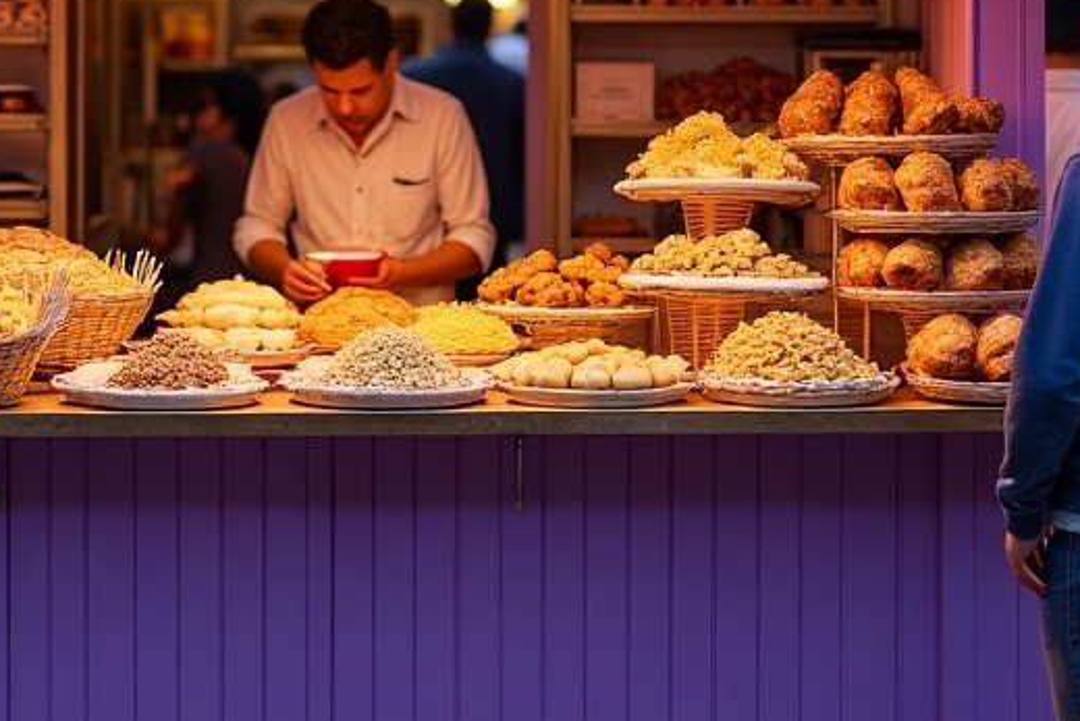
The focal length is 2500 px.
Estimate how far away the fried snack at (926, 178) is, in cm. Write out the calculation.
Edges: (893, 181), (956, 181)
Physical span ≈ 16.6 cm
Apparent span = 956 - 893 = 63 px
Depth = focal length × physical span / apparent span = 2500 × 16.6 / 63 = 658.7 cm
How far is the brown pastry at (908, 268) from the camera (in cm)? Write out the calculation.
Edges: (879, 267), (945, 267)
Physical span ≈ 17.1 cm
Apparent span = 945 - 879 = 66 px
Depth = focal length × physical span / apparent span = 2500 × 17.1 / 66 = 647.7 cm
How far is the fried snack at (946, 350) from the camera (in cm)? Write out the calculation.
Edges: (906, 346), (977, 346)
Physical span ≈ 17.9 cm
Apparent span = 977 - 906 = 71 px
Depth = focal length × physical span / apparent span = 2500 × 17.9 / 71 = 630.3 cm
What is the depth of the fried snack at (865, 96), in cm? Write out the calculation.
Edges: (874, 65), (874, 136)
Physical span ≈ 19.7 cm
Apparent span = 136 - 65 = 71 px
Depth = focal length × physical span / apparent span = 2500 × 19.7 / 71 = 693.7 cm
